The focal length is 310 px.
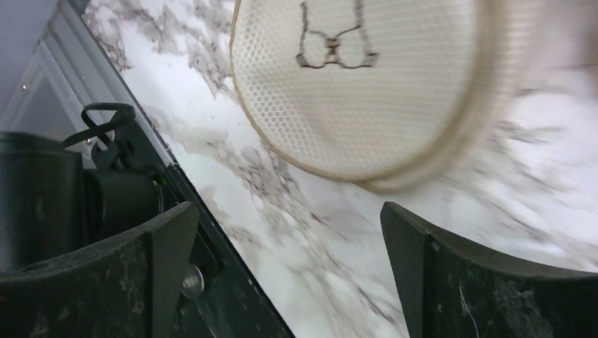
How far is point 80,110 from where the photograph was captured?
1.173 feet

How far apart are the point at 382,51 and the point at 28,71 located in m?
0.477

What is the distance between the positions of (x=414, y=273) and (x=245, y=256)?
0.170 m

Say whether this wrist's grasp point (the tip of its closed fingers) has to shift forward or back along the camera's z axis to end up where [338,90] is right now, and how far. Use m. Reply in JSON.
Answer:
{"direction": "forward", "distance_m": 0.044}

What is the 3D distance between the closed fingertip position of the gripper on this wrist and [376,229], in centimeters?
8.2

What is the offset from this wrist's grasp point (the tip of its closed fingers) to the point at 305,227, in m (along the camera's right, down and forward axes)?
(0.010, 0.023, 0.077)

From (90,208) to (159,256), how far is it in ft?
0.494

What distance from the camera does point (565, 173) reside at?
16.1 centimetres

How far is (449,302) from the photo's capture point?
8.2cm

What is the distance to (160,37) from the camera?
0.977 ft

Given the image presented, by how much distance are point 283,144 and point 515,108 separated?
0.146 meters

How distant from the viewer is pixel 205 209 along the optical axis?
0.272 meters

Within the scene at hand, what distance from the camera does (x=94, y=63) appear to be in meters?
0.344

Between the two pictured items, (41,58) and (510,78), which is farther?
(41,58)

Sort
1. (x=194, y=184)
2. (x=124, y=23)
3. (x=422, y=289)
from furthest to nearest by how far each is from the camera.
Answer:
(x=124, y=23) > (x=194, y=184) > (x=422, y=289)

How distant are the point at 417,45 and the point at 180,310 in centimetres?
28.2

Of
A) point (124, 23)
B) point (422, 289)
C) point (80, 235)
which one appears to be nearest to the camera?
point (422, 289)

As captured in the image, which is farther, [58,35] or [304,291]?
[58,35]

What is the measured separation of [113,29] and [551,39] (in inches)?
15.29

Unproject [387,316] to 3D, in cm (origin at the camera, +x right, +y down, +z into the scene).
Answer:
(5.7, 9.6, 20.0)

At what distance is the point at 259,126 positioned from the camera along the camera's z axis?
231 mm

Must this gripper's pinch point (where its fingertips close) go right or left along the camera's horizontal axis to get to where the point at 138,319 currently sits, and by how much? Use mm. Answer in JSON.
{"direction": "left", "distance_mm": 44}

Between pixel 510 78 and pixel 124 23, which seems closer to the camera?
pixel 510 78

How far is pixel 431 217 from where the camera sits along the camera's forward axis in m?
0.189

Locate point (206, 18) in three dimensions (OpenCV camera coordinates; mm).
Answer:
(-85, -137, 272)

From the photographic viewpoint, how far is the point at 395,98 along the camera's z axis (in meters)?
0.172

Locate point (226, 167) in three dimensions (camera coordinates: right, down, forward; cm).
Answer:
(-6.4, -0.3, 26.0)
